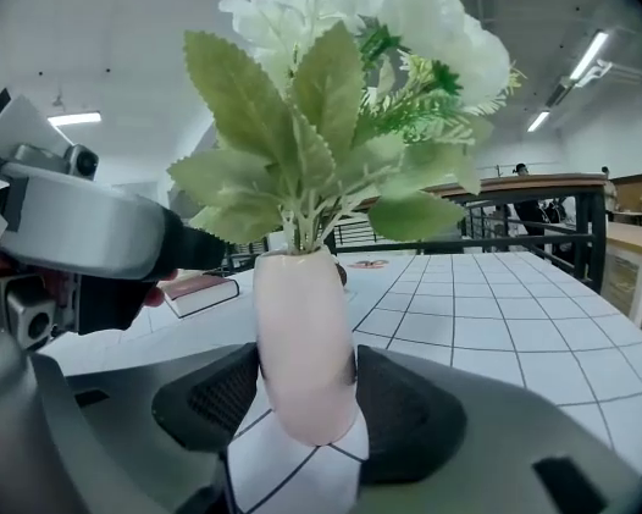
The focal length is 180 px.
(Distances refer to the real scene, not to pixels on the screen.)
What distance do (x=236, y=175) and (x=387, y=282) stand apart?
14.96 inches

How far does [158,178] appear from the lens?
98.05 inches

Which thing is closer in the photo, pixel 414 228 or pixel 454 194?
pixel 414 228

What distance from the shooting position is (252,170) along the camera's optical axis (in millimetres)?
67

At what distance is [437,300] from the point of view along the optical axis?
0.27m

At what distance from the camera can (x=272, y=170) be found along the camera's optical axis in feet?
0.23

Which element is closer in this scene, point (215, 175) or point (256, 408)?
point (215, 175)

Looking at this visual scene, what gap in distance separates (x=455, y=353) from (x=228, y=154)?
235 mm

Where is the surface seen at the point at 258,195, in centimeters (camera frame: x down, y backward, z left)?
(-2.5, -7.1, 2.6)

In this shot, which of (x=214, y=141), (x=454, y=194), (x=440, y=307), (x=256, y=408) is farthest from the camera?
(x=214, y=141)

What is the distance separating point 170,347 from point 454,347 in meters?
0.37

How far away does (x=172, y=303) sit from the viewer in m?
0.33

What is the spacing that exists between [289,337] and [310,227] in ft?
0.17

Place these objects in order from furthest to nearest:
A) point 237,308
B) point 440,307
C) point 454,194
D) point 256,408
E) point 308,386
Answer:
1. point 454,194
2. point 237,308
3. point 440,307
4. point 256,408
5. point 308,386

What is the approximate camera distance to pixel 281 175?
0.07 m

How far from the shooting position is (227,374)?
0.230ft

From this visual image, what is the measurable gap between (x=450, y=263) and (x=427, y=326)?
325 mm

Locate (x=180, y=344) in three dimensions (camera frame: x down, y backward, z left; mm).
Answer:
(136, -220, 210)

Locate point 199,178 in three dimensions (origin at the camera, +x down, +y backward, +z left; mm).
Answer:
(-30, -59, 47)

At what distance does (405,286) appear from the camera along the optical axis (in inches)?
13.79

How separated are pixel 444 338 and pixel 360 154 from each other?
210 millimetres

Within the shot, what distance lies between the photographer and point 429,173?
72 mm

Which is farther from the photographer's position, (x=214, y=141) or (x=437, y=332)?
(x=214, y=141)
